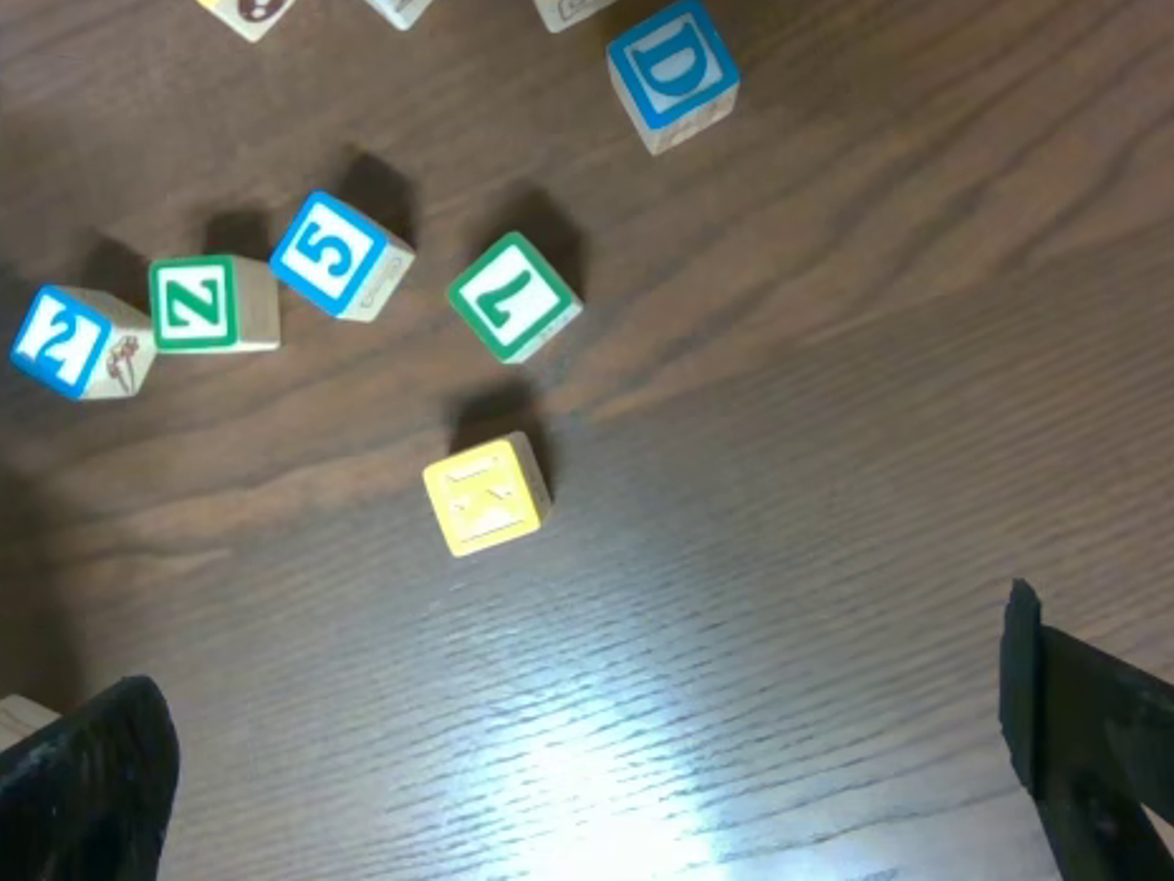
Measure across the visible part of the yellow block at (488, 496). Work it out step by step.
Physical span ≈ 3.0 cm
Edges: (473, 450), (503, 541)
Span in the image = √((503 − 473)² + (541 − 450)²) = 96 px
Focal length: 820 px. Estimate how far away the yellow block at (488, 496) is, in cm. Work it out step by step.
Depth = focal length × physical span ÷ span in the image = 820 × 3.0 ÷ 96 = 25.6 cm
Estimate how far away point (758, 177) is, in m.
0.272
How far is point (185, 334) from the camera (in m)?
0.266
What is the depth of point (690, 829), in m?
0.290
